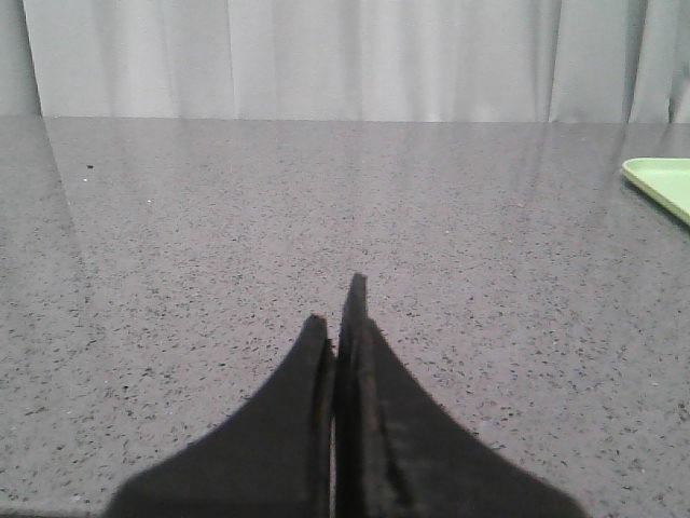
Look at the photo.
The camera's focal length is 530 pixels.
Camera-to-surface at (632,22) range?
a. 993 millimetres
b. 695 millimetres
b
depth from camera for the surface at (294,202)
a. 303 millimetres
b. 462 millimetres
b
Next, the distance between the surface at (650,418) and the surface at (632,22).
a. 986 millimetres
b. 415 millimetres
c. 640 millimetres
c
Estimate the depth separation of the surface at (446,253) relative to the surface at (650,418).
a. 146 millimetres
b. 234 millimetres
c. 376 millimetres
a
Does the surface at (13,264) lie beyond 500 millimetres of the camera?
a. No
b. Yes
a
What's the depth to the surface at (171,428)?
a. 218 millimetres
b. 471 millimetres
a
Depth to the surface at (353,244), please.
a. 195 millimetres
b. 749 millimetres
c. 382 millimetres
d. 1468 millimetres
c
